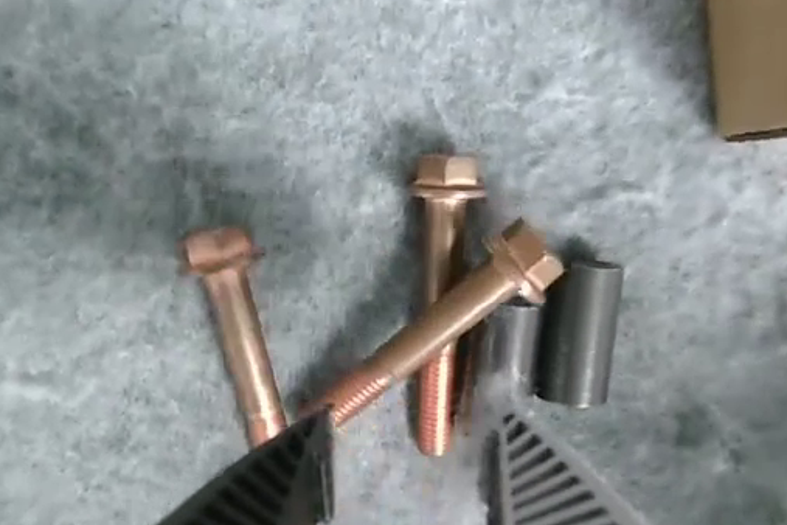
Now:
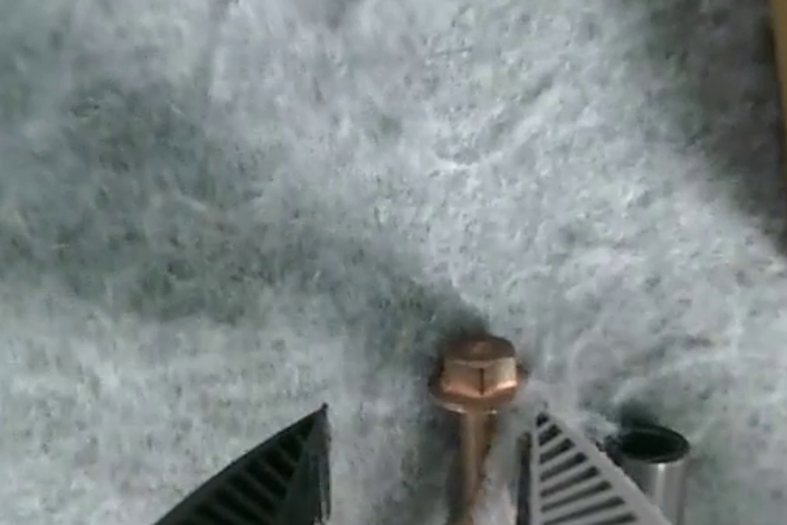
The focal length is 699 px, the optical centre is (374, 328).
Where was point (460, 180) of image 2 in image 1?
[450, 17]
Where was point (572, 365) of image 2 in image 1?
[529, 194]
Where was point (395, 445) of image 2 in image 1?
[370, 253]
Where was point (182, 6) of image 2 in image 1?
out of view
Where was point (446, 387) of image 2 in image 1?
[416, 181]
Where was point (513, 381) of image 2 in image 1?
[473, 180]
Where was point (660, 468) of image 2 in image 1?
[596, 273]
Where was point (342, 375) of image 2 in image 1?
[332, 179]
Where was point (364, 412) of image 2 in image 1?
[345, 218]
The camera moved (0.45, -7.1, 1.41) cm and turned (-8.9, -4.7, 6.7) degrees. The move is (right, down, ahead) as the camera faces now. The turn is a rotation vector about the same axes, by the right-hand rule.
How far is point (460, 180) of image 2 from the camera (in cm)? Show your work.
Same point in image 1: (450, 17)
Lens distortion: small
Corrected for the turn = (450, 17) rotated by (8.9, 4.7, -6.7) degrees = (471, -139)
Parallax in y = -139 - 180 = -319 px
Pixels from centre = -139 - 328 = -467 px
Depth = (focal length * move down - pixels from centre * move ahead) / parallax = (699 * (-7.1) - (-467) * 1.41) / (-319) = (-4962.9 - (-658.47)) / (-319) = -4304.43 / (-319) = 13.5 cm
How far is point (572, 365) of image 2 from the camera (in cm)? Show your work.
Same point in image 1: (529, 194)
Lens distortion: small
Corrected for the turn = (529, 194) rotated by (8.9, 4.7, -6.7) degrees = (574, 51)
Parallax in y = 51 - 365 = -314 px
Pixels from centre = 51 - 328 = -277 px
Depth = (focal length * move down - pixels from centre * move ahead) / parallax = (699 * (-7.1) - (-277) * 1.41) / (-314) = (-4962.9 - (-390.57)) / (-314) = -4572.33 / (-314) = 14.6 cm
